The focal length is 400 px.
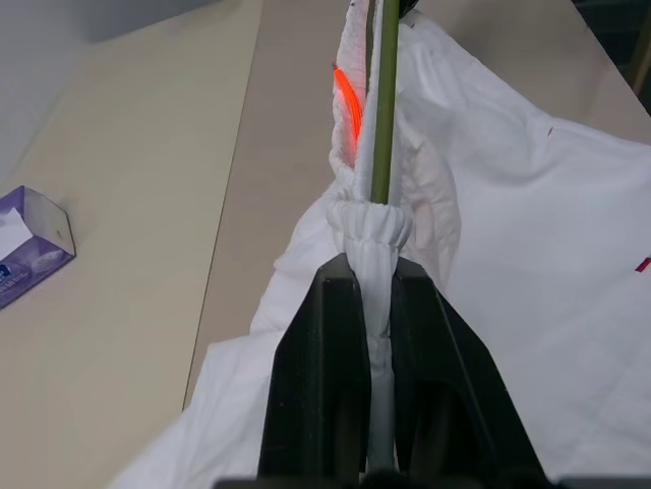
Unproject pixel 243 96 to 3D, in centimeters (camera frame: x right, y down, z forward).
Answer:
(-10.1, -19.2, 50.2)

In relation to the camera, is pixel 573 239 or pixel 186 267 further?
pixel 186 267

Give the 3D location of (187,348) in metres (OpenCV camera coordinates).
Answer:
(-0.107, 0.079, 0.314)

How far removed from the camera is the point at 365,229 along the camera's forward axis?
0.272 ft

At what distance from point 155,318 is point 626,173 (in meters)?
0.379

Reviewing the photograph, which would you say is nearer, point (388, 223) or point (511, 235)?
point (388, 223)

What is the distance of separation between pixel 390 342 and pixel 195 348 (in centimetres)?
27.1

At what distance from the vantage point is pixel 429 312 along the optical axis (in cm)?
6.9

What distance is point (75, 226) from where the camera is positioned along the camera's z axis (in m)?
0.468

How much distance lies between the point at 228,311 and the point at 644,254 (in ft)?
0.959

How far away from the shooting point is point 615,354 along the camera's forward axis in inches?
8.71

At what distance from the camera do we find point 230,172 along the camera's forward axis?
42.7 cm

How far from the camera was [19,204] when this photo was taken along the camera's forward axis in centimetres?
41.5

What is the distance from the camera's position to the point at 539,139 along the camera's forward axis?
0.927ft

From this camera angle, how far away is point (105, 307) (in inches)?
14.90

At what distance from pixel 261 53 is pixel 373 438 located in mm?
572

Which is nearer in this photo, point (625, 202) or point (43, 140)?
point (625, 202)
